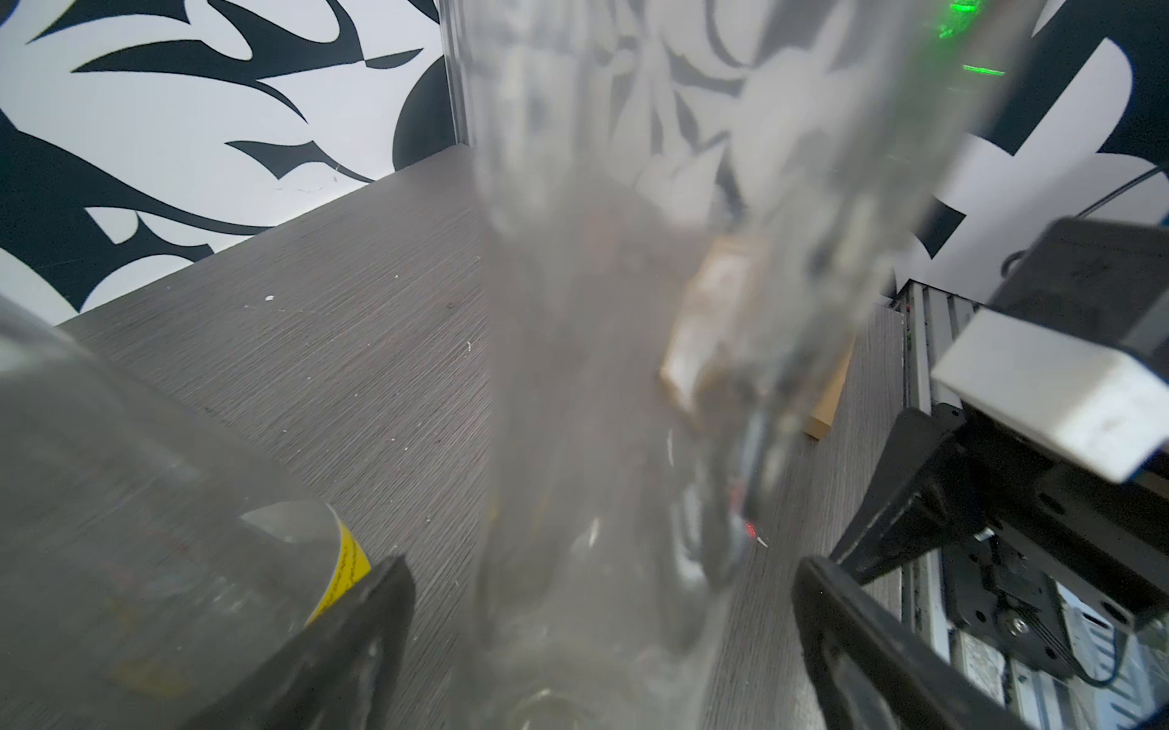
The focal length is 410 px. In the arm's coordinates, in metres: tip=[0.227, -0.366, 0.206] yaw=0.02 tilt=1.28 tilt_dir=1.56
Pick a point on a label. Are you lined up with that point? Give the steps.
Label: at (343, 571)
Where the gripper would land if lowered straight down: (564, 712)
Gap right in the picture: about -0.092 m
Gap up in the picture: about 0.025 m
Picture right, in the arm's axes = (cos(yaw), sin(yaw)) = (cos(0.02), sin(0.02)) = (1.000, 0.020)
Picture up, in the arm's axes = (-sin(yaw), cos(yaw)) = (-0.020, 1.000)
Move = gap right * picture right + gap up * picture up = -0.092 * (1.000, 0.020) + 0.025 * (-0.020, 1.000) = (-0.092, 0.023) m
New position = tip + move = (0.227, -0.366) + (-0.092, 0.023) = (0.135, -0.343) m
Length of the move = sqrt((-0.092)^2 + 0.023^2) = 0.095 m
Lined up (within 0.02 m)? 0.095 >= 0.02, so no
